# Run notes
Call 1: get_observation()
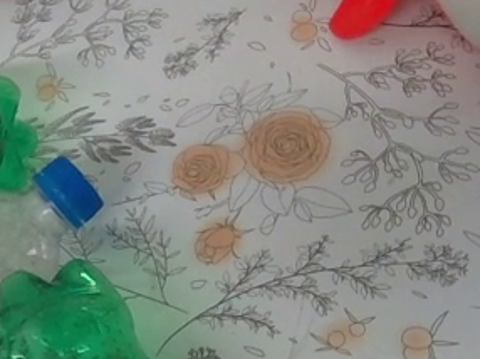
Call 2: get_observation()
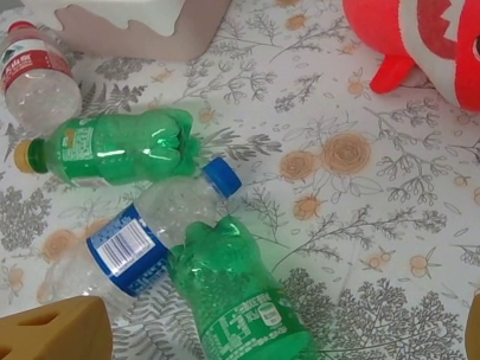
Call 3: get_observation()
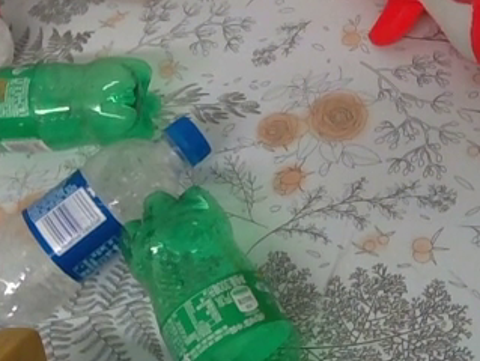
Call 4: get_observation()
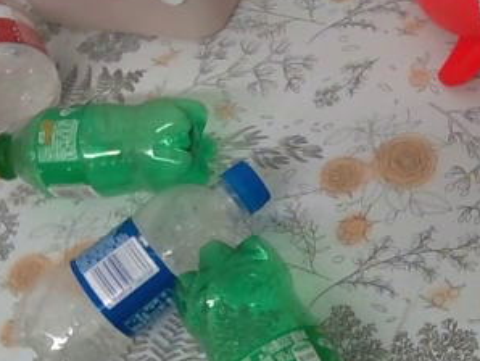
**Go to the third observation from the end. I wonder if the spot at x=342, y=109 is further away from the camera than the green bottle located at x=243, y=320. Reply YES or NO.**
YES

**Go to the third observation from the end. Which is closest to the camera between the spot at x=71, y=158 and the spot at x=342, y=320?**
The spot at x=342, y=320

